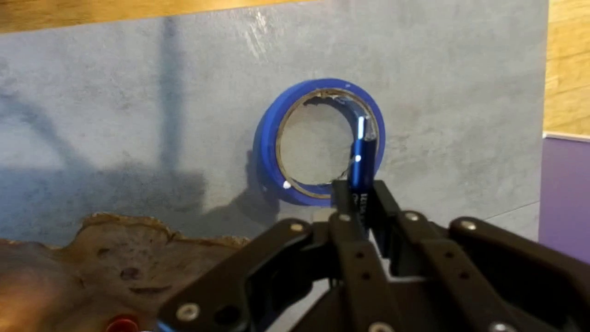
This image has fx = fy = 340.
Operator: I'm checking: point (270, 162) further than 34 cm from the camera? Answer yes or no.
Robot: no
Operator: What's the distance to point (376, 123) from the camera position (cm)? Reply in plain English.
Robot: It's roughly 26.2 cm from the lens.
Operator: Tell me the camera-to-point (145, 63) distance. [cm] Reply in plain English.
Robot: Point (145, 63) sits about 22.2 cm away.
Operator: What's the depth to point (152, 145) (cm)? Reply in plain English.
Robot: The camera is 23.5 cm from point (152, 145).
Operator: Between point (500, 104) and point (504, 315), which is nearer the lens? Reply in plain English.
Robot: Point (504, 315) is closer to the camera.
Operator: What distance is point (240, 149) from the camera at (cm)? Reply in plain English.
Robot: About 25.5 cm from the camera.
